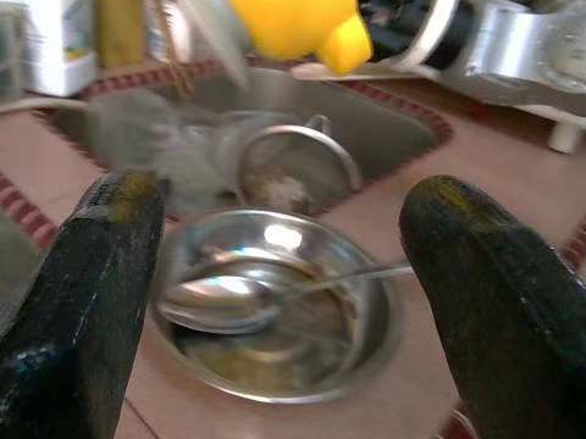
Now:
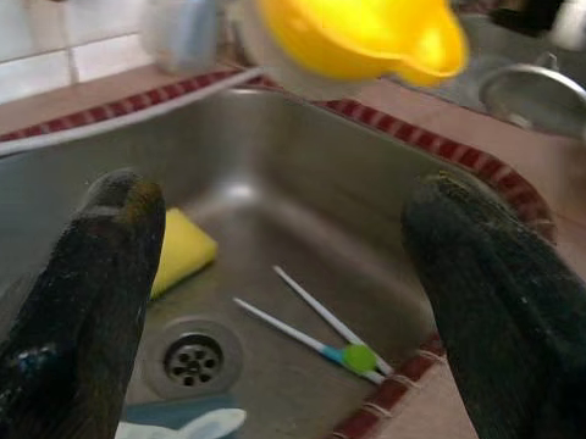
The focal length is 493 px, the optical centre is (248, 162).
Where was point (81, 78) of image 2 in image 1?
out of view
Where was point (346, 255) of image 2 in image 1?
out of view
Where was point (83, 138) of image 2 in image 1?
out of view
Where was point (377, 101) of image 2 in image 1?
[27, 171]
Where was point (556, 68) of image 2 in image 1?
[324, 130]
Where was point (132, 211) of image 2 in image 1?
on the gripper
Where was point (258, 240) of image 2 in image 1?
out of view
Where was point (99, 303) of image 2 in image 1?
on the gripper
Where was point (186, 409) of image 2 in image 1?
out of view
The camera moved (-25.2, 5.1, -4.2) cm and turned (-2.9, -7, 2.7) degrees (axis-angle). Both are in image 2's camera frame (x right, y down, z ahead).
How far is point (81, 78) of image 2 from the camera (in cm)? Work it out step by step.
In image 1: out of view, so can't triangulate
Depth ≈ 49.5 cm
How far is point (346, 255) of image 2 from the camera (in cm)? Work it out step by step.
In image 1: out of view, so can't triangulate
Depth ≈ 49.3 cm
